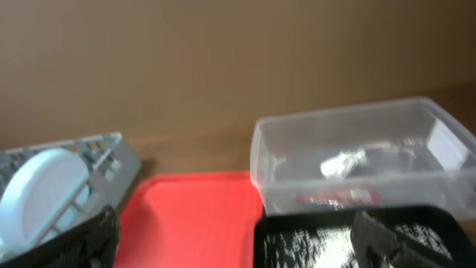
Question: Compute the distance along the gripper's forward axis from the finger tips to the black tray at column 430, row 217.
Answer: Along the gripper's pointing direction, the black tray at column 430, row 217 lies ahead of the fingertips by 19.1 cm.

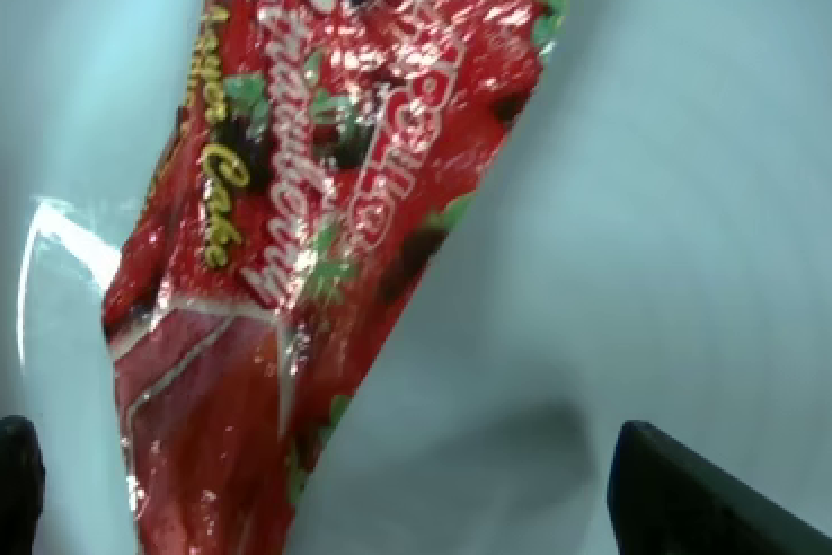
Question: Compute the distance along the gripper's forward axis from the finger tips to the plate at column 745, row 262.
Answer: Along the gripper's pointing direction, the plate at column 745, row 262 lies ahead of the fingertips by 1.3 cm.

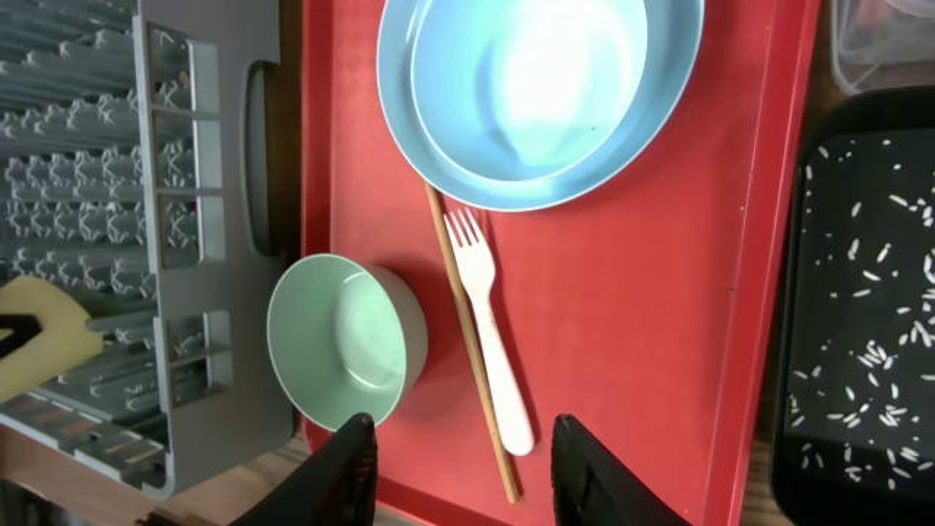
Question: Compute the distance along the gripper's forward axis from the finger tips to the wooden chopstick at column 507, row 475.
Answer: Along the gripper's pointing direction, the wooden chopstick at column 507, row 475 lies ahead of the fingertips by 15.0 cm.

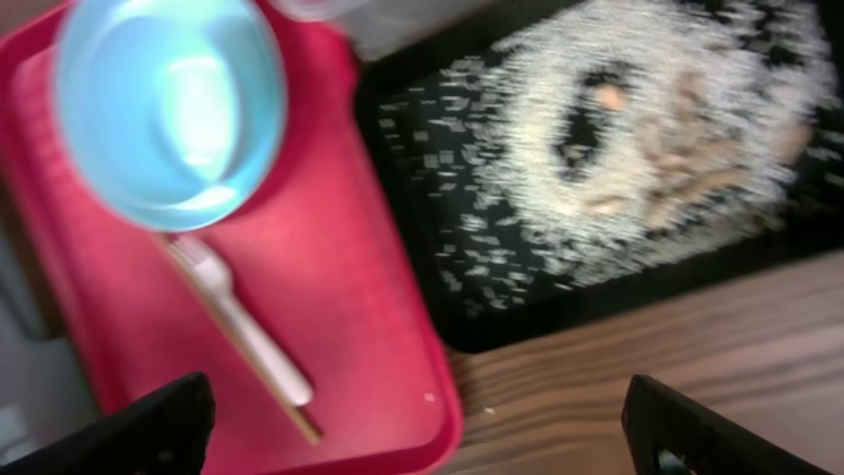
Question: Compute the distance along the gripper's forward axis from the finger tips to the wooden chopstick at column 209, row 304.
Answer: Along the gripper's pointing direction, the wooden chopstick at column 209, row 304 lies ahead of the fingertips by 21.1 cm.

